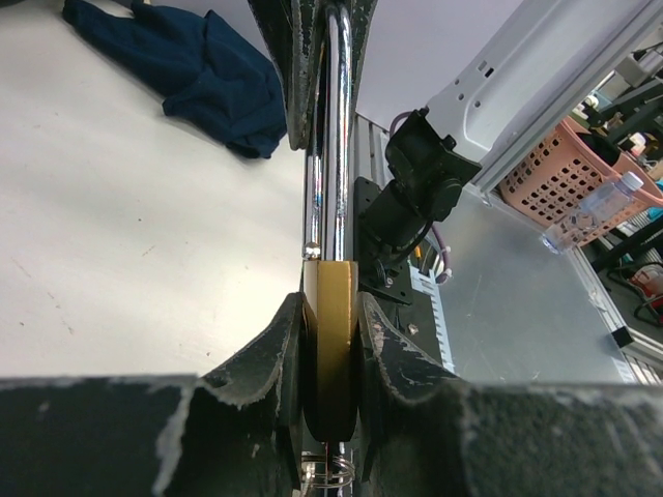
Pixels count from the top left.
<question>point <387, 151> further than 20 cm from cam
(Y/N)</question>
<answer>Y</answer>
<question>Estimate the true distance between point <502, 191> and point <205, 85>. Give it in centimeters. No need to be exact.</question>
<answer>62 cm</answer>
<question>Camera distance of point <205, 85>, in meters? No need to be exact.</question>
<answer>0.42 m</answer>
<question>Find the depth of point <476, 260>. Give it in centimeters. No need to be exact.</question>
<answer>58 cm</answer>
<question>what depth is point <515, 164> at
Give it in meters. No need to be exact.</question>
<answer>0.74 m</answer>
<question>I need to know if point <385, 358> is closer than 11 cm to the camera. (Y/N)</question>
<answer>Y</answer>
